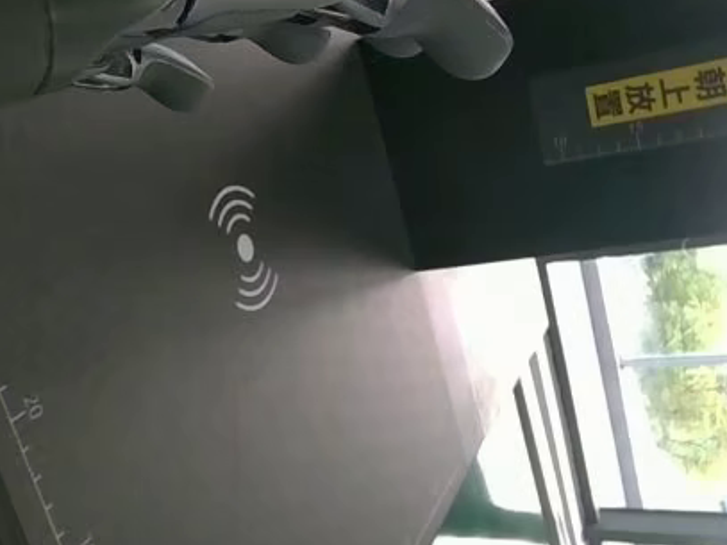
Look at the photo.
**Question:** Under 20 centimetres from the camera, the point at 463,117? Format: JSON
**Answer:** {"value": false}

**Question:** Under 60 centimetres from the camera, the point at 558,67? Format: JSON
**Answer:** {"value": true}

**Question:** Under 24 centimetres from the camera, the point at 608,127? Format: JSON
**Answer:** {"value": false}

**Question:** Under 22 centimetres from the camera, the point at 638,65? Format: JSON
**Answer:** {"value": false}

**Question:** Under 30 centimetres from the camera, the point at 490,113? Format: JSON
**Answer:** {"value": false}

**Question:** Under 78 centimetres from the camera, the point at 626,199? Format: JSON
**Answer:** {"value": true}

